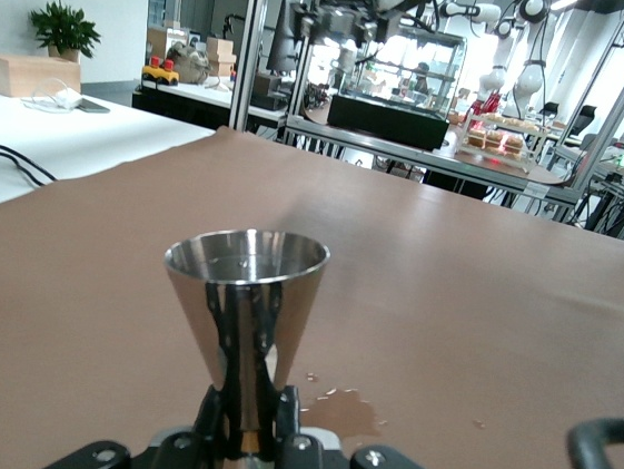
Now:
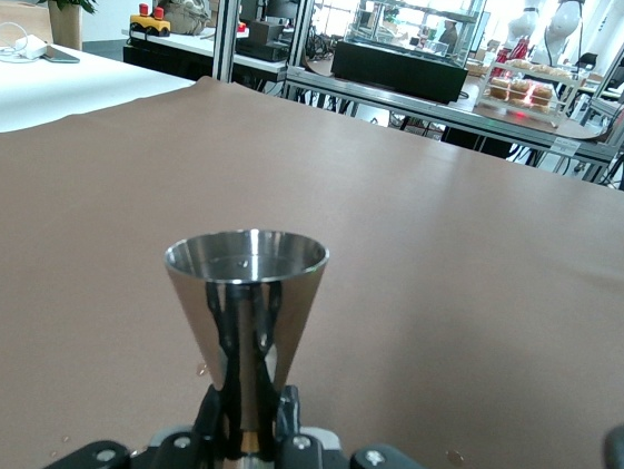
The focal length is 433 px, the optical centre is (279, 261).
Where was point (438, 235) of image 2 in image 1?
[440, 266]
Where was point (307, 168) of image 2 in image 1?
[325, 209]
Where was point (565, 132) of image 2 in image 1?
[535, 177]
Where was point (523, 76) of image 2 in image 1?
[496, 127]
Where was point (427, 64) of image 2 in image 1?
[413, 116]
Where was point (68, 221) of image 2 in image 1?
[152, 251]
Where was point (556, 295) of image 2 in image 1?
[537, 313]
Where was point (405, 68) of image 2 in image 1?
[394, 119]
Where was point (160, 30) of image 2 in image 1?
[170, 80]
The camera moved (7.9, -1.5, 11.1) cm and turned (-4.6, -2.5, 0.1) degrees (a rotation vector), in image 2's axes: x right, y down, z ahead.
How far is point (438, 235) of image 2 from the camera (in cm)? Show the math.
Match in image 1: (440, 266)
Lens distortion: small
Without the rotation = (440, 266) rotated by (4.6, 2.5, -0.1) degrees = (462, 231)
Parallax in x = 462 - 438 = 24 px
Pixels from centre = 462 - 279 = 183 px
Depth = (focal length · move right - pixels from centre · move ahead) / parallax = (433 · 7.9 - 183 · 11.1) / 24 = (3420.7 - 2031.3) / 24 = 1389.4 / 24 = 57.9 cm
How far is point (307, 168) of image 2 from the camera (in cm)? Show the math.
Match in image 1: (325, 209)
Lens distortion: small
Without the rotation = (325, 209) rotated by (4.6, 2.5, -0.1) degrees = (345, 173)
Parallax in x = 345 - 307 = 38 px
Pixels from centre = 345 - 279 = 66 px
Depth = (focal length · move right - pixels from centre · move ahead) / parallax = (433 · 7.9 - 66 · 11.1) / 38 = (3420.7 - 732.6) / 38 = 2688.1 / 38 = 70.7 cm
